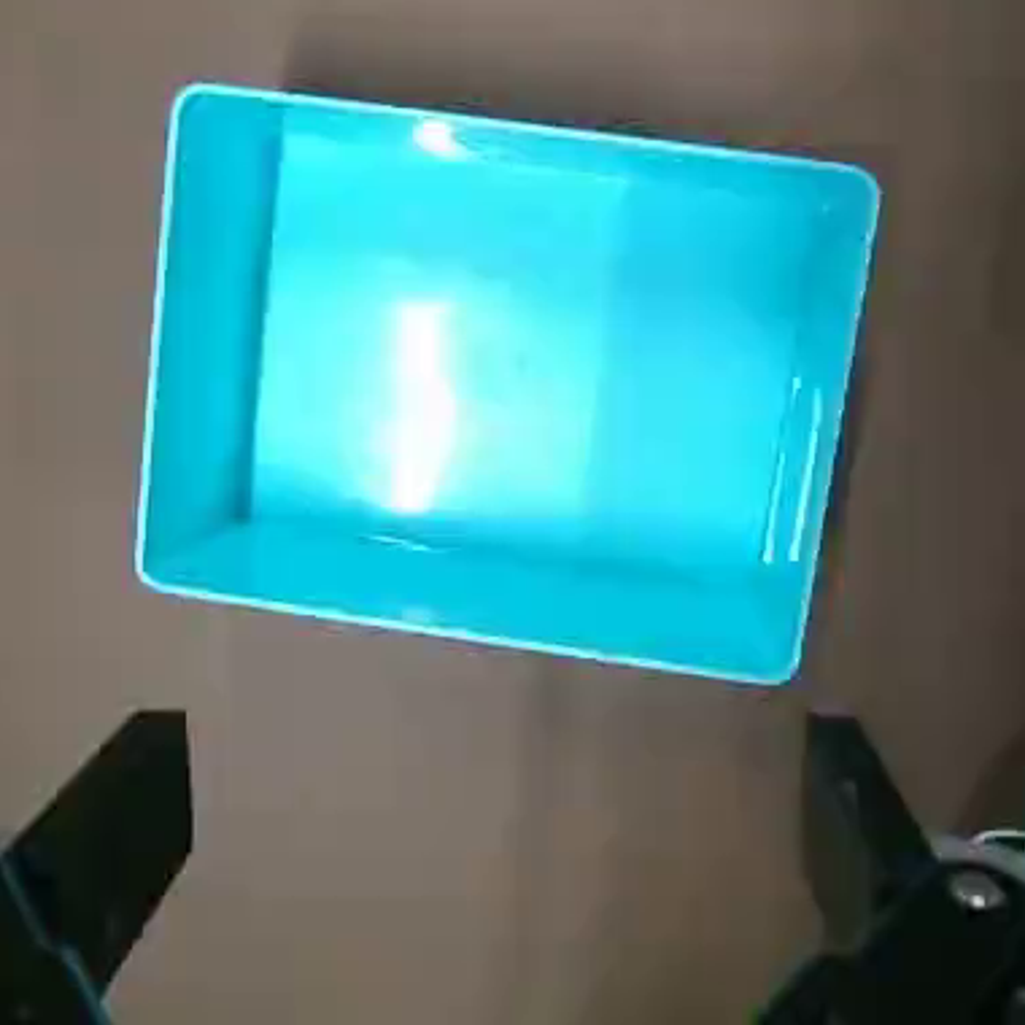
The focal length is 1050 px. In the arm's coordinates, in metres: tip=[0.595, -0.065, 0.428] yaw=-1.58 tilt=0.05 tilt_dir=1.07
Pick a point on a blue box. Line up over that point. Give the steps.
Blue box: pixel (503, 378)
Spot straight below the gripper: (591, 404)
Gap right in the picture ≈ -0.049 m
Gap up in the picture ≈ 0.015 m
Picture right, in the arm's axes = (cos(yaw), sin(yaw)) = (cos(-1.58), sin(-1.58)) = (-0.009, -1.000)
Picture up, in the arm's axes = (-sin(yaw), cos(yaw)) = (1.000, -0.009)
Move = gap right × picture right + gap up × picture up = -0.049 × (-0.009, -1.000) + 0.015 × (1.000, -0.009) = (0.015, 0.049) m
Goal = tip + move = (0.595, -0.065) + (0.015, 0.049) = (0.610, -0.016) m
Length of the move = √(0.015² + 0.049²) = 0.051 m
Already lined up (within 0.02 m)? 0.051 ≥ 0.02, so no
